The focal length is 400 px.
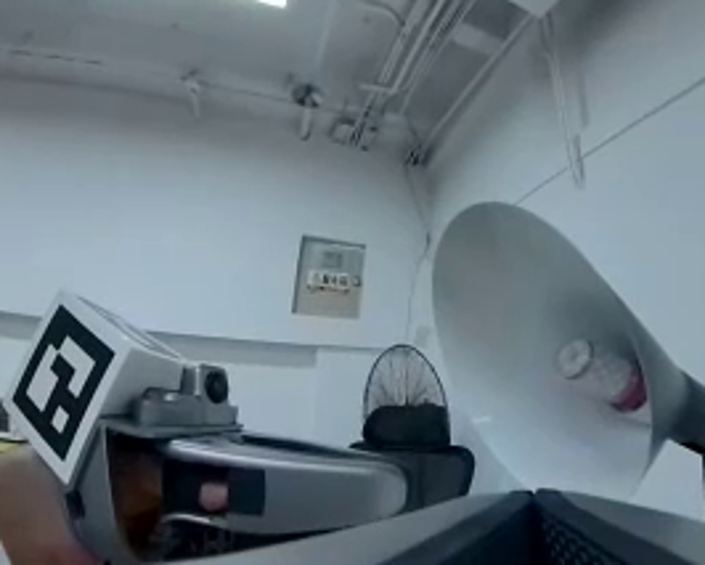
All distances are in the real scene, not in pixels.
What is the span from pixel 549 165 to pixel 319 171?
1891 millimetres

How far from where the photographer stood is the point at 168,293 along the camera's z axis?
272.3cm

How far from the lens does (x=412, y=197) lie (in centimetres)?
318.7

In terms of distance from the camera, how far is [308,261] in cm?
294.9

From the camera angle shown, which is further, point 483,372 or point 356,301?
point 356,301

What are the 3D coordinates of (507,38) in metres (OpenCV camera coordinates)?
(0.715, -1.333, 1.884)

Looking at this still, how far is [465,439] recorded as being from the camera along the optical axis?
203.5 cm

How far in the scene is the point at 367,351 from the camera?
2.88 m

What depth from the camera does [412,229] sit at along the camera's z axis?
10.287 ft

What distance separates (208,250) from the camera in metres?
2.83

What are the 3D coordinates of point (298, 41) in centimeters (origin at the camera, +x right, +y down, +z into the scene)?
(-42.2, -144.4, 243.5)

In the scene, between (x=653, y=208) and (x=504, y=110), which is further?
(x=504, y=110)

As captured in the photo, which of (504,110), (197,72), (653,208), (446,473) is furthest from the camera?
(197,72)

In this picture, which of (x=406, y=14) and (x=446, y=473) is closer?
(x=446, y=473)

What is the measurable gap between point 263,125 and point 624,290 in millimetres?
2771

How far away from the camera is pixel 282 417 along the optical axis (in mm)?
2718

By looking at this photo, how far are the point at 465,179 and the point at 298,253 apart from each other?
1.24 metres

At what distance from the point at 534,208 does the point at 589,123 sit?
45.2 cm

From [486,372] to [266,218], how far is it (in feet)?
9.33

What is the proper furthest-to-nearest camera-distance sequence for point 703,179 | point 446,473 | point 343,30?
1. point 343,30
2. point 446,473
3. point 703,179

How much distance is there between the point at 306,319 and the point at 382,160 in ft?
4.44

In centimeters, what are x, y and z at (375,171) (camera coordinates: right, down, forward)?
(14.4, -85.6, 317.9)

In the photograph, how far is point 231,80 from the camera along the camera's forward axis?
276.5cm
